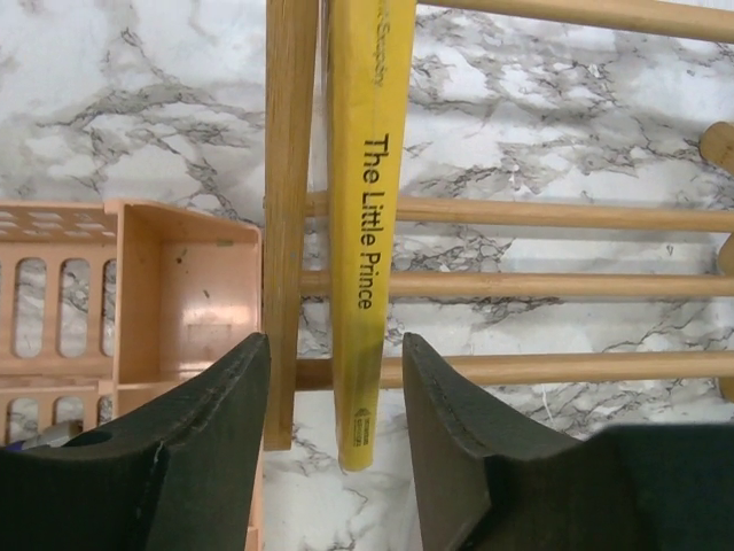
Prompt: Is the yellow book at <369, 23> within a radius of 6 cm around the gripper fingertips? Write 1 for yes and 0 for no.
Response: 0

